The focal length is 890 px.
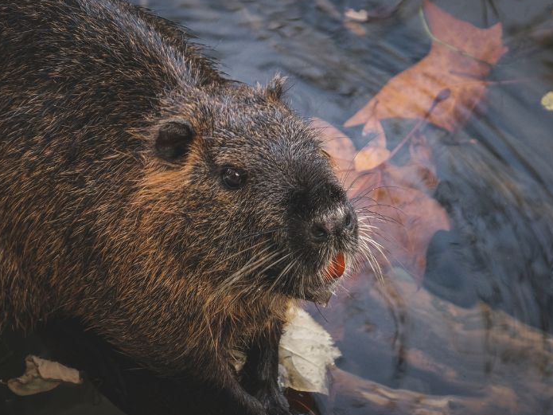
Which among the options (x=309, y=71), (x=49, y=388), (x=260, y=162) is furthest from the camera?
(x=309, y=71)

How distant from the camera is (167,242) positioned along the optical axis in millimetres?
3270

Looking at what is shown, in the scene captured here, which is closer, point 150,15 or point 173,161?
point 173,161

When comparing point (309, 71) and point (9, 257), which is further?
point (309, 71)

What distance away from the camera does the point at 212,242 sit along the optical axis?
3.15 meters

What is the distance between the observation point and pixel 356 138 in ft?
14.7

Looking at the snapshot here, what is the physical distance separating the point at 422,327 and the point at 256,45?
1.86 meters

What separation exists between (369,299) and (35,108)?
164 centimetres

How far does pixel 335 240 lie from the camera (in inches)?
119

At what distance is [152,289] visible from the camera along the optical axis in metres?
3.34

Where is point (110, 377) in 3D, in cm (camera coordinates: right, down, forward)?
(-68, 69, 364)

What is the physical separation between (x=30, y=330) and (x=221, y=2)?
2.24 m

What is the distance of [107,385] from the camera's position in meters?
3.61

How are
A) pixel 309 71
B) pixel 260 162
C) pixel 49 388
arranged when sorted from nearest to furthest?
pixel 260 162 < pixel 49 388 < pixel 309 71

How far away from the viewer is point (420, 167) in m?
4.39

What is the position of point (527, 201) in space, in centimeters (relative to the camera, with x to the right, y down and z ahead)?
(118, -3, 430)

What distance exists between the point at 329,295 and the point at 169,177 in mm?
743

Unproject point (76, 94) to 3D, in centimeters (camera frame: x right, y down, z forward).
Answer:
(-77, -43, 339)

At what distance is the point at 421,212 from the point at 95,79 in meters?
1.67

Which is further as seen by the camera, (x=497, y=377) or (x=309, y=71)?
(x=309, y=71)

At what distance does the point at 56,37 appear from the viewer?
345 centimetres

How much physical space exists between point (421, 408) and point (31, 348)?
5.34 feet

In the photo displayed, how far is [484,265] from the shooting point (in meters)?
4.09
